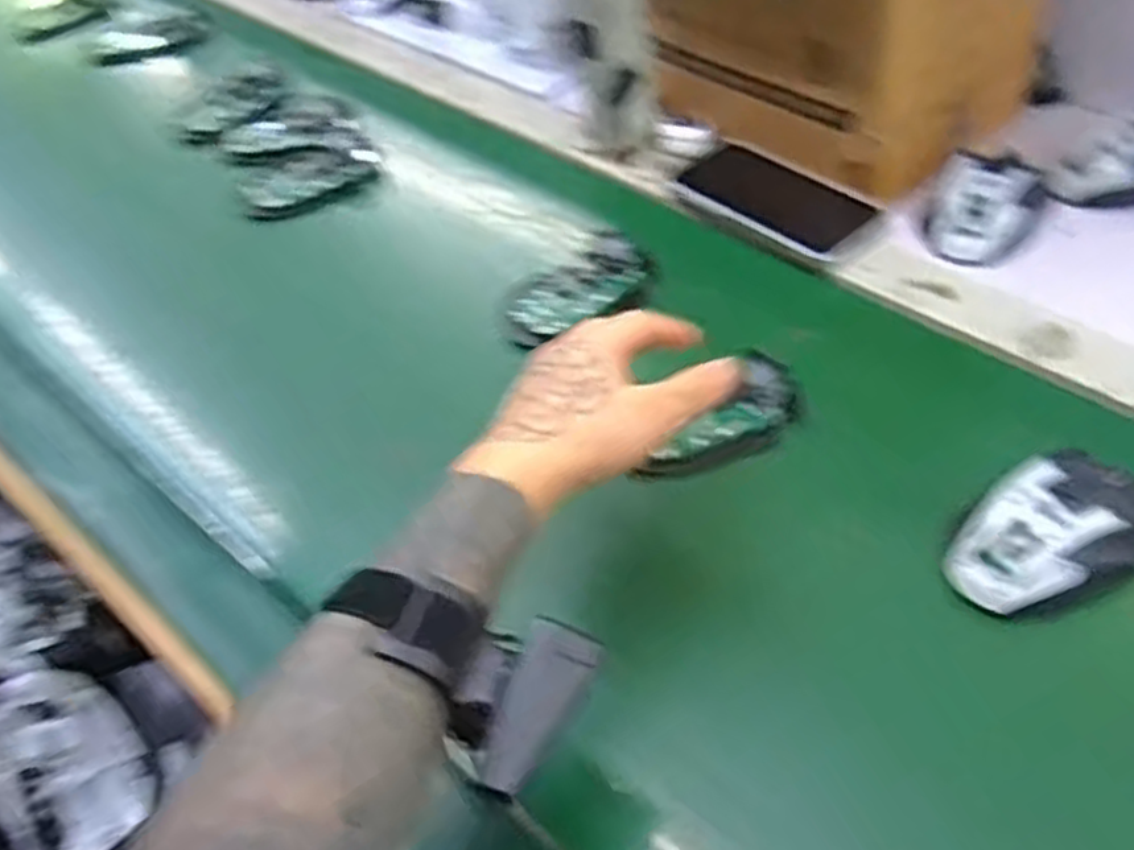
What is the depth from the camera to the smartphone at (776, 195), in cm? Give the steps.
Edges: (687, 165), (859, 241)
Physical size across the view ~ 14.0 cm
Apparent size = sqrt((859 - 687)**2 + (241 - 165)**2) = 188 px
Focal length ~ 960 px
Depth = focal length * physical size / apparent size = 960 * 14.0 / 188 = 71.5 cm
